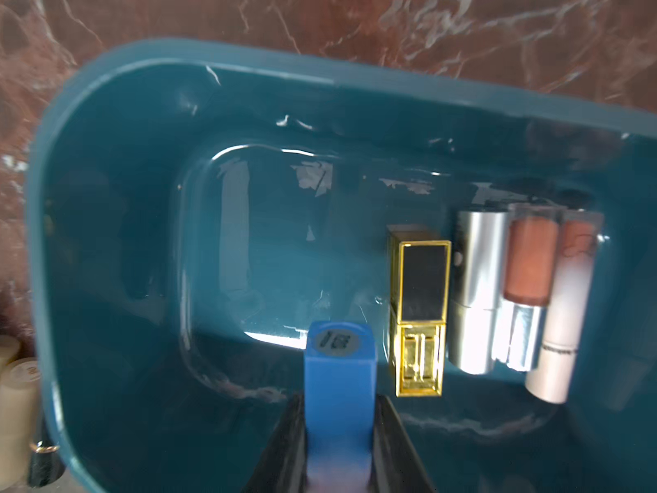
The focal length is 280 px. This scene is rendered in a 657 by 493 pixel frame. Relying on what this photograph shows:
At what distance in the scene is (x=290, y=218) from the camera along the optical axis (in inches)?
5.69

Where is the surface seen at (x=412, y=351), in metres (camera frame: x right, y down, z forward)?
(0.042, 0.049, 0.136)

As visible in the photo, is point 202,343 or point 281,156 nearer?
point 281,156

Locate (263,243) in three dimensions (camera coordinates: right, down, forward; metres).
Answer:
(-0.034, -0.001, 0.148)

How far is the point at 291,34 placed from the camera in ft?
0.43

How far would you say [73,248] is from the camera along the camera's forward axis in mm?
96

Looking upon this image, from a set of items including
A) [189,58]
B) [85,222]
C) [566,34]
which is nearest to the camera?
[189,58]

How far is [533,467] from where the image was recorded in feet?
0.47

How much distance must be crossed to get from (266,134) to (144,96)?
0.06 meters

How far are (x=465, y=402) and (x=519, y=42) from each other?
0.18 meters

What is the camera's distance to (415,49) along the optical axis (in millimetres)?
129

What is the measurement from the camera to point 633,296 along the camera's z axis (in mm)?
129

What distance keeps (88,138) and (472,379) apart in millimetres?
202

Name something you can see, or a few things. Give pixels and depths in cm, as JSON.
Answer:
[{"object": "gold-and-black square lipstick", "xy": [420, 307], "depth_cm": 12.9}, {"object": "silver cylindrical tube", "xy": [478, 290], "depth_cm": 12.7}, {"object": "pale pink tube", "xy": [565, 307], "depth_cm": 12.8}]

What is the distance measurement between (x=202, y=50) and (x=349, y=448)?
0.356 feet

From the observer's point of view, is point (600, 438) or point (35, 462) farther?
point (35, 462)

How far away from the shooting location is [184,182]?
0.14m

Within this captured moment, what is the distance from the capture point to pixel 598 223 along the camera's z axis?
121 millimetres
